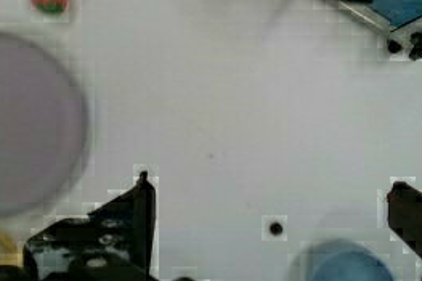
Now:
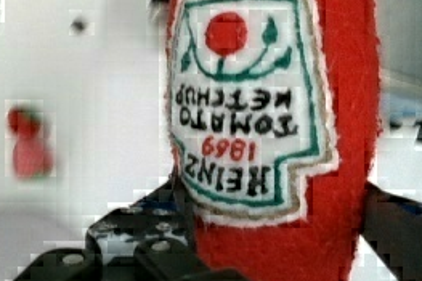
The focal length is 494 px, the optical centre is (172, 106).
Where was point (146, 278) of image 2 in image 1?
on the gripper
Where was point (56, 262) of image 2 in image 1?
on the gripper
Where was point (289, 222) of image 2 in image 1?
out of view
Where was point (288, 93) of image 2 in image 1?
out of view
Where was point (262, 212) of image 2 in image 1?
out of view
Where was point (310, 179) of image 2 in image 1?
out of view
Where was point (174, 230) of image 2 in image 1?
on the gripper
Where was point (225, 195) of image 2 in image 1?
out of view
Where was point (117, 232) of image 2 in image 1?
on the gripper
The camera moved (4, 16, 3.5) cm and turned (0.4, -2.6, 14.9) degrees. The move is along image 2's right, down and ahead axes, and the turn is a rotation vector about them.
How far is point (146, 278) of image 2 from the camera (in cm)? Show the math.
In image 1: it moves with the camera, so can't triangulate
Estimated depth ≈ 10.1 cm
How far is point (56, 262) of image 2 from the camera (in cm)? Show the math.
In image 1: it moves with the camera, so can't triangulate
Estimated depth ≈ 10.1 cm
